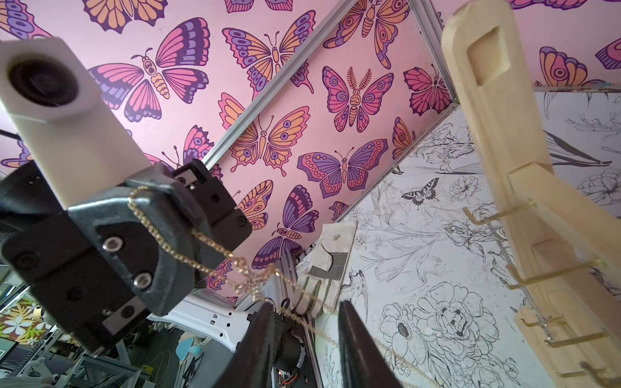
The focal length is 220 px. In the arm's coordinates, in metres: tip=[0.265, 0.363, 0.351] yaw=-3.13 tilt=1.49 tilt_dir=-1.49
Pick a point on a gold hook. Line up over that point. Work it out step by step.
Gold hook: at (529, 204)
Spot straight below the gripper: below the picture
Offset right in the picture ≈ 0.113 m
Offset up in the picture ≈ 0.059 m
Picture right, in the arm's axes = (cos(yaw), sin(yaw)) = (cos(-3.13), sin(-3.13)) = (-1.000, -0.012)
Picture up, in the arm's axes = (-sin(yaw), cos(yaw)) = (0.012, -1.000)
Move = offset right × picture right + offset up × picture up = 0.113 × (-1.000, -0.012) + 0.059 × (0.012, -1.000) = (-0.112, -0.060) m
New position = tip + move = (0.265, 0.363) + (-0.112, -0.060) = (0.153, 0.303) m
Distance to move = √((-0.112)² + (-0.060)²) = 0.127 m
Already lined up (within 0.02 m)? 0.127 ≥ 0.02, so no
